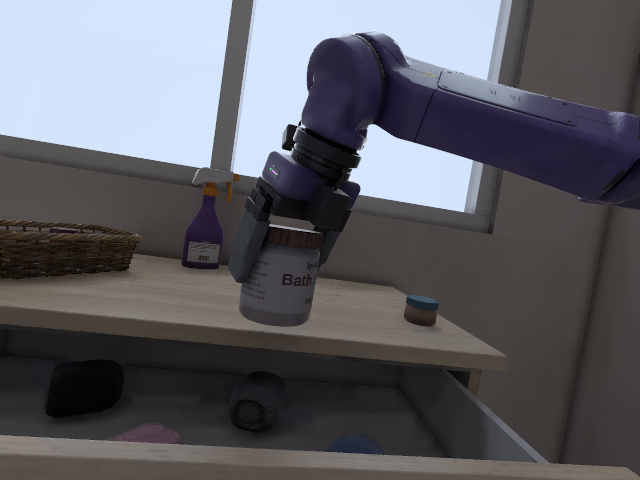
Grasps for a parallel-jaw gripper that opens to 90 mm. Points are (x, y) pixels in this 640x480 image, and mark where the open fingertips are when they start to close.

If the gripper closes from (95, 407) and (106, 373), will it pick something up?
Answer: Yes

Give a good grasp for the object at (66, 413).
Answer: [[39, 397], [123, 393]]

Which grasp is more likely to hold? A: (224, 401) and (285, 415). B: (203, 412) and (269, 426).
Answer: A

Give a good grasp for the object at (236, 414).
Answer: [[227, 398], [289, 410]]

